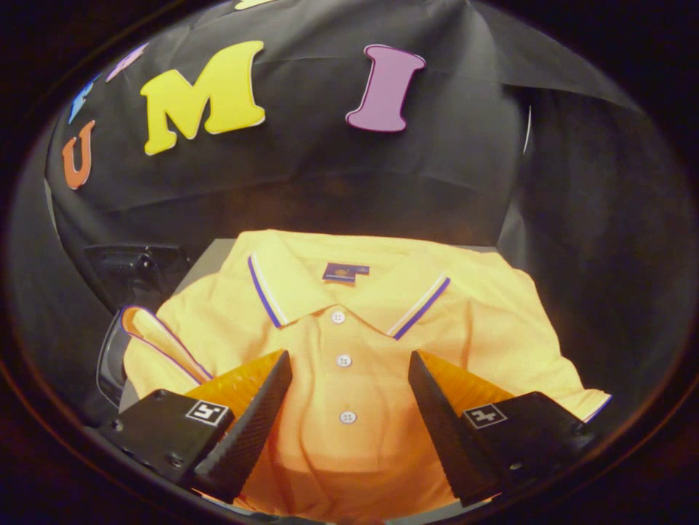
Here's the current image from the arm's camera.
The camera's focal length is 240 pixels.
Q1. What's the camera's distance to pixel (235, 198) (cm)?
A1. 54.2

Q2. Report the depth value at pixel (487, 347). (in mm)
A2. 138

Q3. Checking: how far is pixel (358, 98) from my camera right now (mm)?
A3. 388

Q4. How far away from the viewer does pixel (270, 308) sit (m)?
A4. 0.174

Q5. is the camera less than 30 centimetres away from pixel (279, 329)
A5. Yes

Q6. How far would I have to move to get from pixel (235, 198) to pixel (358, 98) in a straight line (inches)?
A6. 16.3

